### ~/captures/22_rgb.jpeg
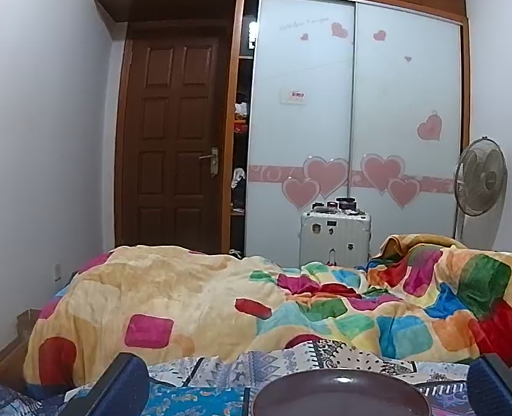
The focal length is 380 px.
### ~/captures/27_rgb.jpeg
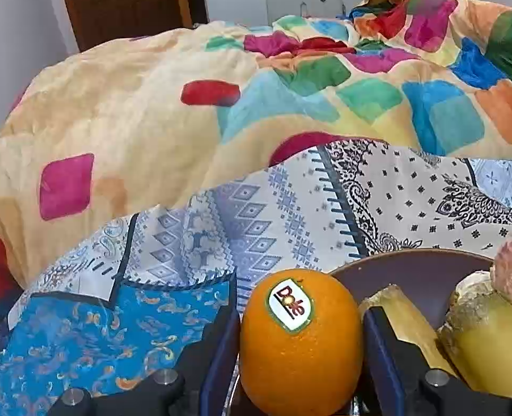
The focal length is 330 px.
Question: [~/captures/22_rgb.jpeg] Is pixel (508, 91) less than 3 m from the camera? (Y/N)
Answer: Y.

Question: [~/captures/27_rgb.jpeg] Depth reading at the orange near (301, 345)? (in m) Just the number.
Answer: 0.09

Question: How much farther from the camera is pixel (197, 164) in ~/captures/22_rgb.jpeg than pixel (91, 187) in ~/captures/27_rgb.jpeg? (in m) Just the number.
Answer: 2.44

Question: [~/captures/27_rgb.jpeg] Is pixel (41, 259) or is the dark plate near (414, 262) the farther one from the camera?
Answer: pixel (41, 259)

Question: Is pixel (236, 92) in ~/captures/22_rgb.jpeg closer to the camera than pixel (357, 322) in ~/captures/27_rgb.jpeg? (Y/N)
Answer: N.

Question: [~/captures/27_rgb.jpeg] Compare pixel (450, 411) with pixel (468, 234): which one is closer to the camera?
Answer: pixel (450, 411)

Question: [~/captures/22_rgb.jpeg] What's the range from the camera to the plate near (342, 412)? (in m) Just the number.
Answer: 0.38

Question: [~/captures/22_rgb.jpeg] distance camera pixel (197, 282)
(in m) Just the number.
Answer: 0.96

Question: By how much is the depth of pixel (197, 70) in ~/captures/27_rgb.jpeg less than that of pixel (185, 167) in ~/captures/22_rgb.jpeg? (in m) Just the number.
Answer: 2.28

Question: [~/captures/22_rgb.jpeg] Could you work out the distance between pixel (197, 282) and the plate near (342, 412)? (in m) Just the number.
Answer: 0.64

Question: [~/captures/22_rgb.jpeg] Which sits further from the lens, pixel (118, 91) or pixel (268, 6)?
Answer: pixel (118, 91)

